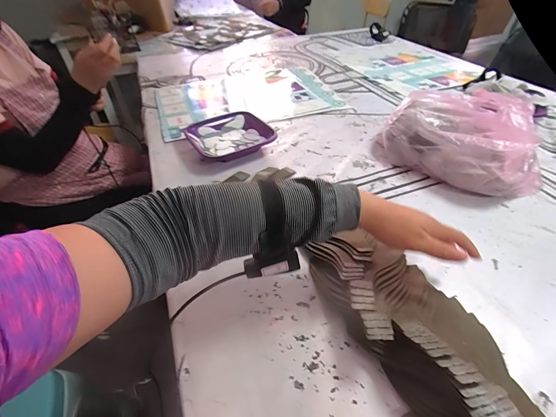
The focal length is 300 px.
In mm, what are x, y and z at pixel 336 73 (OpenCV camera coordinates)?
(229, -533, 1180)

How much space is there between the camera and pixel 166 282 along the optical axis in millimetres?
295

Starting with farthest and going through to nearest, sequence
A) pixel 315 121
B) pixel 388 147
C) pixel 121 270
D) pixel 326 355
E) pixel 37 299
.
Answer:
1. pixel 315 121
2. pixel 388 147
3. pixel 326 355
4. pixel 121 270
5. pixel 37 299

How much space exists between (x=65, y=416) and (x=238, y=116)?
824 mm

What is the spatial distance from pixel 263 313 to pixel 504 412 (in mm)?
269

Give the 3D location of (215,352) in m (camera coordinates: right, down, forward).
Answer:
(-0.078, 0.179, 0.370)

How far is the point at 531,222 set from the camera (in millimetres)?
527

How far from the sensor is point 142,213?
0.283 meters

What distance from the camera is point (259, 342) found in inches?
14.81

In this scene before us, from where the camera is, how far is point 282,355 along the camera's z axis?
1.194 ft

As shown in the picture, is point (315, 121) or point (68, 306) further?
point (315, 121)

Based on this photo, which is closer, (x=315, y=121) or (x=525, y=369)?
(x=525, y=369)

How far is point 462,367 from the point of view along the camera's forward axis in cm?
29.0

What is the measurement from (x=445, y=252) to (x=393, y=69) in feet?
3.473

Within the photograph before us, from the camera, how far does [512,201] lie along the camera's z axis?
566mm

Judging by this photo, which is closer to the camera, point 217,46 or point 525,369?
point 525,369

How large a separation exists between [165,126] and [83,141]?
0.266 meters

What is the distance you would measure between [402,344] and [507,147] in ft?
1.372

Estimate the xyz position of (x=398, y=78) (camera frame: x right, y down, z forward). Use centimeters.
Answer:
(44.5, -47.9, 111.0)

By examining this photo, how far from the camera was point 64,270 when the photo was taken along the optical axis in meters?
0.219

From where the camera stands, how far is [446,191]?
59.6 cm

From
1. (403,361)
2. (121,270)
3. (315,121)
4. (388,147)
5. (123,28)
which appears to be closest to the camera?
(121,270)

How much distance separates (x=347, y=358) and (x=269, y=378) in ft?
0.316
